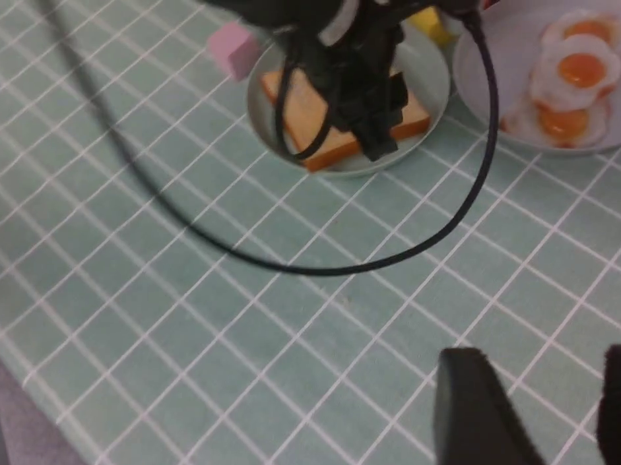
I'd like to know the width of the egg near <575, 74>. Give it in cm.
The egg near <575, 74>: about 8.2 cm.
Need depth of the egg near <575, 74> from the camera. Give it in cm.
52.4 cm, roughly.
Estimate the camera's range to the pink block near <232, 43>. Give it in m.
About 0.578 m from the camera.
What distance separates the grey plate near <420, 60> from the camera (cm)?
The camera is 56.9 cm from the grey plate near <420, 60>.
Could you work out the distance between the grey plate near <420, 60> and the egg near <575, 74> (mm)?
They're about 137 mm apart.
